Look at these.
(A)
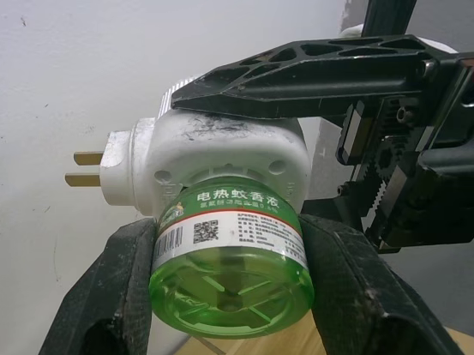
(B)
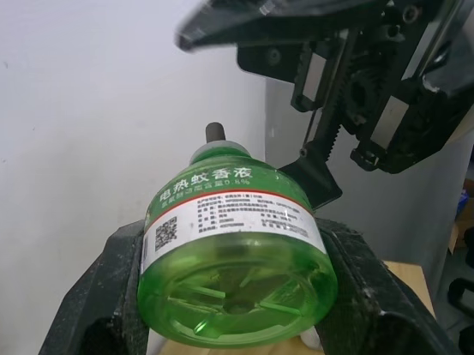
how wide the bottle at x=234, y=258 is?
4.6 centimetres.
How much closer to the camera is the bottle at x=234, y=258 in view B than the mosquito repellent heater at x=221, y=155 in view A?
3.1 centimetres.
